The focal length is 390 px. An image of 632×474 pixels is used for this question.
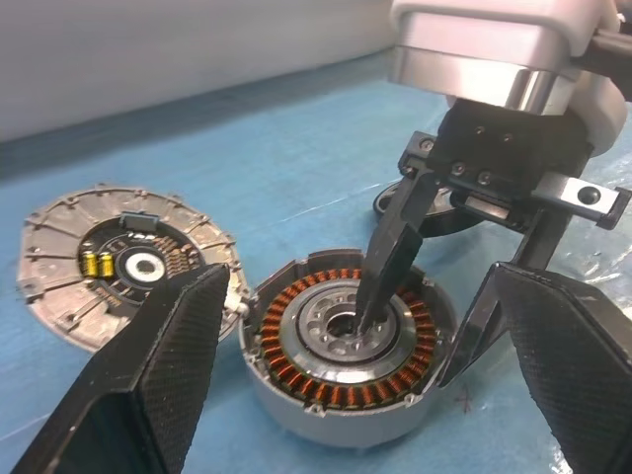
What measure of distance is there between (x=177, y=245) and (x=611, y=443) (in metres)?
0.17

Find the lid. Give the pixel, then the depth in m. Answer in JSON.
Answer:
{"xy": [122, 261], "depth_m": 0.163}

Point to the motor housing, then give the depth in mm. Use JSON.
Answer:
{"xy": [346, 347], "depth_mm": 166}

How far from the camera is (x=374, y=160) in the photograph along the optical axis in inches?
15.29

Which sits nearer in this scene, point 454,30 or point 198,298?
point 198,298

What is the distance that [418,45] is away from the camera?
0.11m

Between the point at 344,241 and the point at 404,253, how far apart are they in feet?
0.37

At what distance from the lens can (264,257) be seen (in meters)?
0.27

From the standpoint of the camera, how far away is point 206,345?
0.286 feet

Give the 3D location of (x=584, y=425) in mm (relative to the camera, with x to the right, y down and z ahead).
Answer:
(47, 33, 69)

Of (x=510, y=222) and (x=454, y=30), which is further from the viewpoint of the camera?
(x=510, y=222)

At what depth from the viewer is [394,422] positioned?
0.15 meters

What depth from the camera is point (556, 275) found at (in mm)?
83

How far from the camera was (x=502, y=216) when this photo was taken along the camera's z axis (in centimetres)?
15.1

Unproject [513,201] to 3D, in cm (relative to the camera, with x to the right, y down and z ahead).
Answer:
(7.3, -1.4, 14.4)

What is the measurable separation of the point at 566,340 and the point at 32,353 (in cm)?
25.0

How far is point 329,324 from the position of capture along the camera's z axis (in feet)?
0.58

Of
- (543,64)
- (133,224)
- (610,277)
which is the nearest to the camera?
(543,64)

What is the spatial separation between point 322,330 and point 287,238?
0.12 metres
